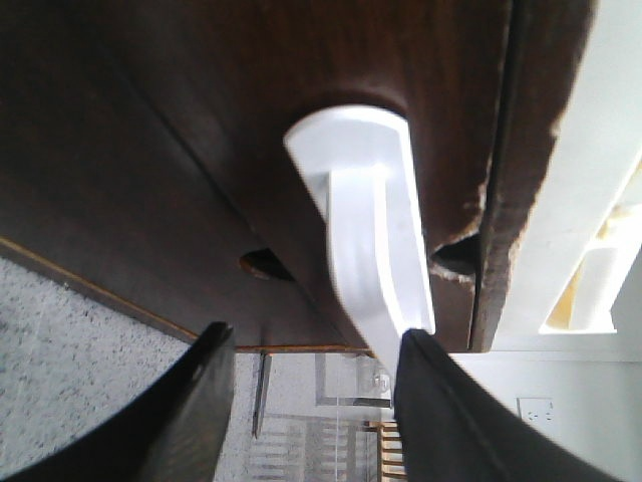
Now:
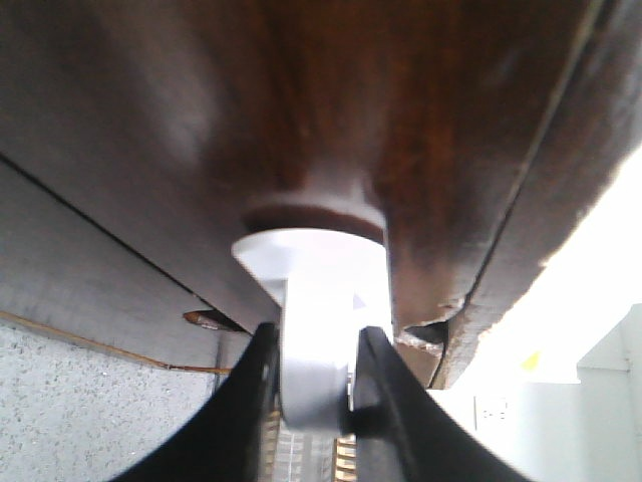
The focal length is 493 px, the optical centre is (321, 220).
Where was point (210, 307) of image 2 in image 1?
[262, 245]
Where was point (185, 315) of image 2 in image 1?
[240, 261]
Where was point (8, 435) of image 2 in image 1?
[83, 396]
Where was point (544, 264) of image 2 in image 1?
[555, 133]
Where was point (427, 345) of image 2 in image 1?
[460, 278]
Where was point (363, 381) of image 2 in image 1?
moved
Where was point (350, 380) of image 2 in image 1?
moved
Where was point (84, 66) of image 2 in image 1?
out of view
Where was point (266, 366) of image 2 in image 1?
on the gripper
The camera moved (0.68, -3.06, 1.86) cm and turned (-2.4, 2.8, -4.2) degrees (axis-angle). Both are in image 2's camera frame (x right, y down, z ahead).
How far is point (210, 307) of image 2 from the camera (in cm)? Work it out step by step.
In image 1: (262, 245)
Lens distortion: small
Corrected for the turn = (262, 245) rotated by (2.4, -2.8, 4.2) degrees = (237, 219)
Disparity in y = 219 - 307 = -88 px
Pixels from centre = 219 - 220 = -1 px
Depth = (focal length · move down - pixels from centre · move ahead) / disparity = (493 · (-3.06) - (-1) · 1.86) / (-88) = (-1508.58 - (-1.86)) / (-88) = -1506.72 / (-88) = 17.1 cm
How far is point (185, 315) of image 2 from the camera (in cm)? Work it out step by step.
In image 1: (240, 261)
Lens distortion: small
Corrected for the turn = (240, 261) rotated by (2.4, -2.8, 4.2) degrees = (213, 234)
Disparity in y = 234 - 315 = -81 px
Pixels from centre = 234 - 220 = 14 px
Depth = (focal length · move down - pixels from centre · move ahead) / disparity = (493 · (-3.06) - 14 · 1.86) / (-81) = (-1508.58 - 26.04) / (-81) = -1534.62 / (-81) = 18.9 cm
